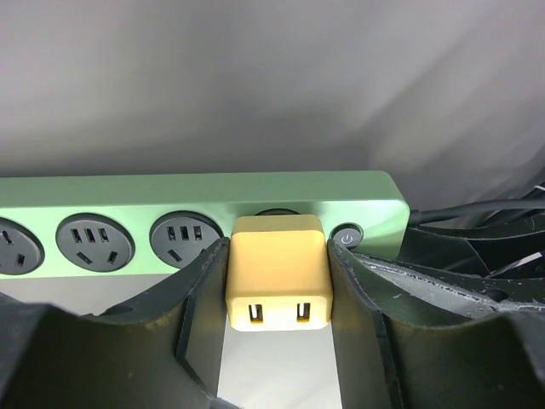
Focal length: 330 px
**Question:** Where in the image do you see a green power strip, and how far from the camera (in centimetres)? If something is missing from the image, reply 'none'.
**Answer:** (x=170, y=200), 15.6 centimeters

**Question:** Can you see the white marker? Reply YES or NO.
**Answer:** NO

